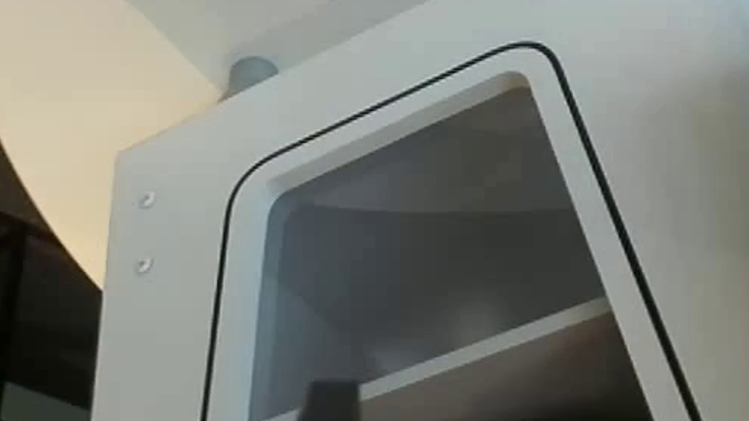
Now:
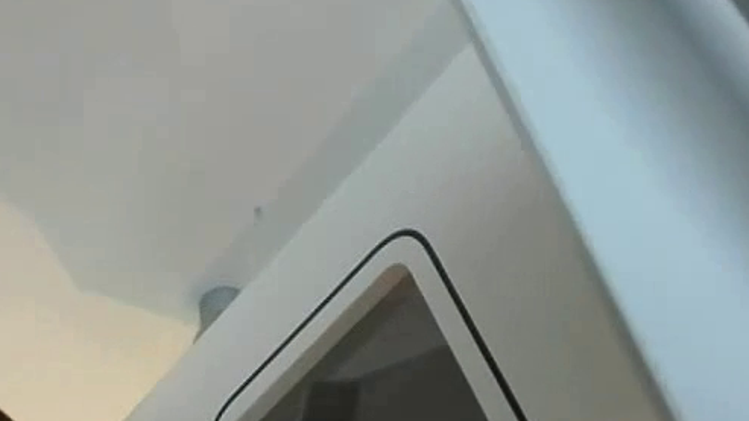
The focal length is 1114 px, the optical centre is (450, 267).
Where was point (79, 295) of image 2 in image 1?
[126, 3]
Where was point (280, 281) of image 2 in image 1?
[364, 57]
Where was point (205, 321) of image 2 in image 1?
[236, 86]
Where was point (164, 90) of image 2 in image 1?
out of view
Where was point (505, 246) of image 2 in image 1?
[651, 86]
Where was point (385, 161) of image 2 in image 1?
out of view
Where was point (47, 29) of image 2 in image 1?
out of view
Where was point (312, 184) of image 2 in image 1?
out of view
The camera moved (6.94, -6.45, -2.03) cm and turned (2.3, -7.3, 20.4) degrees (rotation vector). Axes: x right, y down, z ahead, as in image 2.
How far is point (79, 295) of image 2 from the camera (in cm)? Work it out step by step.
In image 1: (126, 3)
Lens distortion: small
With the camera's turn undone = (126, 3) rotated by (-2.3, 7.3, -20.4) degrees = (214, 156)
Parallax in y = 156 - 295 = -139 px
Pixels from centre = 156 - 267 = -111 px
Depth = (focal length * move down - pixels from centre * move ahead) / parallax = (1114 * (-6.45) - (-111) * (-2.03)) / (-139) = (-7185.3 - 225.33) / (-139) = -7410.63 / (-139) = 53.3 cm
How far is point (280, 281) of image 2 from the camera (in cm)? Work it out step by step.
In image 1: (364, 57)
Lens distortion: small
With the camera's turn undone = (364, 57) rotated by (-2.3, 7.3, -20.4) degrees = (444, 121)
Parallax in x = 444 - 280 = 164 px
Pixels from centre = 444 - 450 = -6 px
Depth = (focal length * move right - pixels from centre * move ahead) / parallax = (1114 * 6.94 - (-6) * (-2.03)) / 164 = (7731.16 - 12.18) / 164 = 7718.98 / 164 = 47.1 cm
